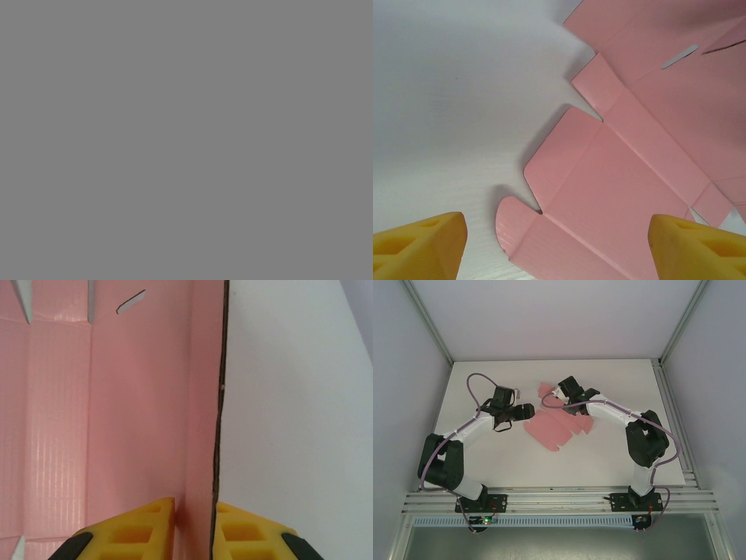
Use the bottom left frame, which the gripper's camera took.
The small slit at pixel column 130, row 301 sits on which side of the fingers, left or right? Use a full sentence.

With respect to the fingers, the small slit at pixel column 130, row 301 is located on the left.

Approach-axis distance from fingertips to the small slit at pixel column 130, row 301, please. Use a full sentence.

The small slit at pixel column 130, row 301 lies ahead of the gripper tips, along the gripper axis, by 0.124 meters.

